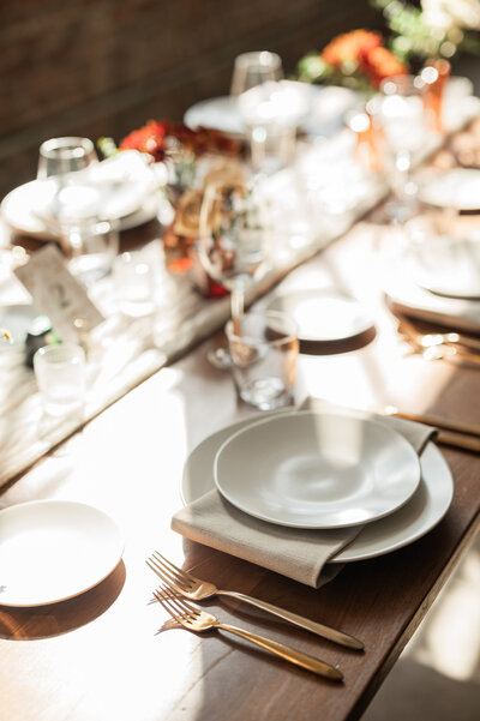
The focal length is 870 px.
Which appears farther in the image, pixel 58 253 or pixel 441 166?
pixel 441 166

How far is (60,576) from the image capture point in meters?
0.85

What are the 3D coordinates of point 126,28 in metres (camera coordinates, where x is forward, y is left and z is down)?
(3.49, 0.45, -1.33)

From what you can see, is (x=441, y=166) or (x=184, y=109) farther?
(x=184, y=109)

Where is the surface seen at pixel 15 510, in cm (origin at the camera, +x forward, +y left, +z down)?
(94, 24, 16)

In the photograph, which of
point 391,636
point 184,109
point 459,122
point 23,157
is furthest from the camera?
point 184,109

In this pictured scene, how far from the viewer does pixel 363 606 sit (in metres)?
0.82

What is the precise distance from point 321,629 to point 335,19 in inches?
181

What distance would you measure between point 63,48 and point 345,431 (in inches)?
104

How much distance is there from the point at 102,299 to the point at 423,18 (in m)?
1.36

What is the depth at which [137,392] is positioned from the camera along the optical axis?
121 cm

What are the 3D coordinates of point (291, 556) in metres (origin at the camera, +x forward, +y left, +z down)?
(0.84, -0.05, 0.19)

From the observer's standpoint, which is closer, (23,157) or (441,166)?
(441,166)

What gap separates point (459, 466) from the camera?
1018 millimetres

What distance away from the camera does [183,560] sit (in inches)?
35.1

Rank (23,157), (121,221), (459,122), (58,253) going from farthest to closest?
(23,157) → (459,122) → (121,221) → (58,253)

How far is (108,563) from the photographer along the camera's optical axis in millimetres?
855

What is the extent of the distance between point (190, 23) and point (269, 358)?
3093mm

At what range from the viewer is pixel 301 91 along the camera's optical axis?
2418 mm

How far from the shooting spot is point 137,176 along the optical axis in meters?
1.90

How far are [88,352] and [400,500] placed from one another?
1.97 ft

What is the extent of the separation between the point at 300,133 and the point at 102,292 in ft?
3.16

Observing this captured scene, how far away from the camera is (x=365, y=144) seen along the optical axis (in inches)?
78.5
